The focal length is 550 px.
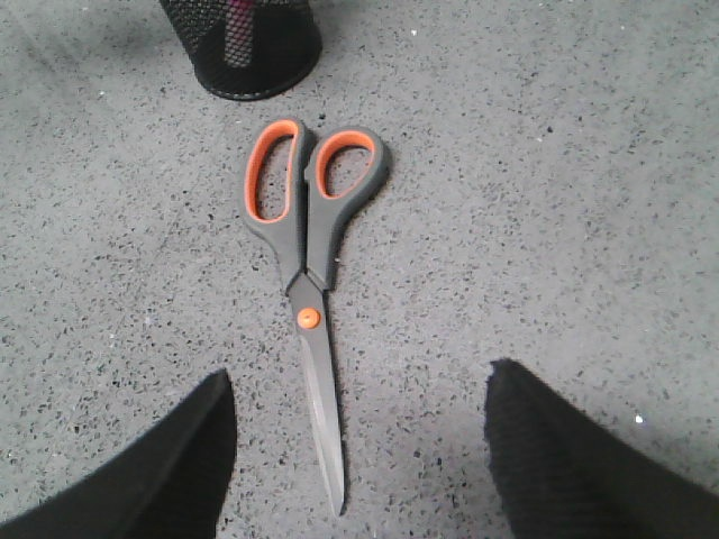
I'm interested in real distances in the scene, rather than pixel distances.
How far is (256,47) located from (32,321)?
7.53 inches

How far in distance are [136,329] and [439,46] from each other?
0.766 ft

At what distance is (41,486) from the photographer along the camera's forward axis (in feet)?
0.775

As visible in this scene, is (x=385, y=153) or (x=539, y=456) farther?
(x=385, y=153)

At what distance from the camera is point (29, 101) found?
36.2 centimetres

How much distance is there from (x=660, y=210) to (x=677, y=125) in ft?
0.177

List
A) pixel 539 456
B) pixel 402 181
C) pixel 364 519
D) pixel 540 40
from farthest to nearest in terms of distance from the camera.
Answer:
pixel 540 40 → pixel 402 181 → pixel 364 519 → pixel 539 456

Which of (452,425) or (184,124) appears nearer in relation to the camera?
(452,425)

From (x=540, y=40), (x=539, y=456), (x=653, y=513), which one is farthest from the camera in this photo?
(x=540, y=40)

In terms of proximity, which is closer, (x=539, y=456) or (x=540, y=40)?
(x=539, y=456)

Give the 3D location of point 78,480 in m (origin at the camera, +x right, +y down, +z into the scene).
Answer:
(-0.121, 0.094, 0.235)

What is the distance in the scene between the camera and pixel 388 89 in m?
0.321

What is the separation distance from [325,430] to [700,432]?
0.143 m

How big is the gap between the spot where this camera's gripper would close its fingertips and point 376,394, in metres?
0.119

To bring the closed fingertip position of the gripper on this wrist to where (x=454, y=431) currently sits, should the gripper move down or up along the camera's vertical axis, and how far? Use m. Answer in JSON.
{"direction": "down", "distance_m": 0.038}

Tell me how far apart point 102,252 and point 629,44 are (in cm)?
30.9

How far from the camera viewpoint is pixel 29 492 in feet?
0.774

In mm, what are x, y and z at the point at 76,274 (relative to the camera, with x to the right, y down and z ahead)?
(-149, 9, 288)

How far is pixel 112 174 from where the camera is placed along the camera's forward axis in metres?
0.319

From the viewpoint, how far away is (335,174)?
29.5 centimetres

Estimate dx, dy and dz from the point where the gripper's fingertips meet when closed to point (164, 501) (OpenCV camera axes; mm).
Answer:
(-27, 1, -43)

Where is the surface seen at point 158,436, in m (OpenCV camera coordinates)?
(-0.032, 0.028, 0.087)

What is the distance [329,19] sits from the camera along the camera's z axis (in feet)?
1.184

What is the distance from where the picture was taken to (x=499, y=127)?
0.967 feet

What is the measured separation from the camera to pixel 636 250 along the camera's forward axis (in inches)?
9.75

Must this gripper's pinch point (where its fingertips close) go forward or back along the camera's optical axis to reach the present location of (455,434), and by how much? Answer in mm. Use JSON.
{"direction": "forward", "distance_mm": 104}

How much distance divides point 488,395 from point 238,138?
247 mm
